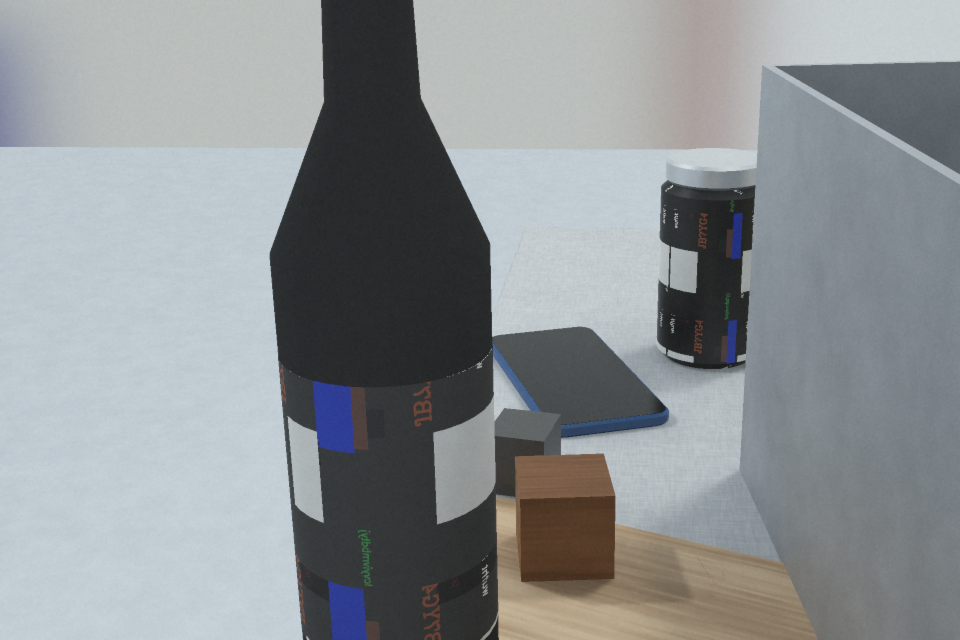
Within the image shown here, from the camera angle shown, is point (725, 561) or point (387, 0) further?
point (725, 561)

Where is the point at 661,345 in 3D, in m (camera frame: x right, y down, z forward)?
(0.123, 0.017, 0.805)

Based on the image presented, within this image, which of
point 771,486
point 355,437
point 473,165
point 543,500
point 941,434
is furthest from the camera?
point 473,165

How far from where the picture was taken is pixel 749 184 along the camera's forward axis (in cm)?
74.9

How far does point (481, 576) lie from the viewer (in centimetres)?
43.0

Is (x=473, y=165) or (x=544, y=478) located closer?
(x=544, y=478)

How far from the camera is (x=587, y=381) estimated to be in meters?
0.755

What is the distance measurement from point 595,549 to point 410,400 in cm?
19.0

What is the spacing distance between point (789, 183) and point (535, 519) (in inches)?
7.47

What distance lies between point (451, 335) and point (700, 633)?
0.204 m

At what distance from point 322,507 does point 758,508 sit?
0.929 feet

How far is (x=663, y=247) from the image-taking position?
2.570ft

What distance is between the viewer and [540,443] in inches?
24.19

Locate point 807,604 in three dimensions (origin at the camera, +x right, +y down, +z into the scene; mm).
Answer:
(143, 124, 517)

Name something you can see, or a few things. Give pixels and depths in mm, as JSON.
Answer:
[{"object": "phone", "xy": [577, 381], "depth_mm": 755}, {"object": "block", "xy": [565, 517], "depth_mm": 538}]

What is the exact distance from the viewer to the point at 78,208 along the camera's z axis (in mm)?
4284

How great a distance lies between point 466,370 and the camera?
1.306 feet

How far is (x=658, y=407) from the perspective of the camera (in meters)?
0.714
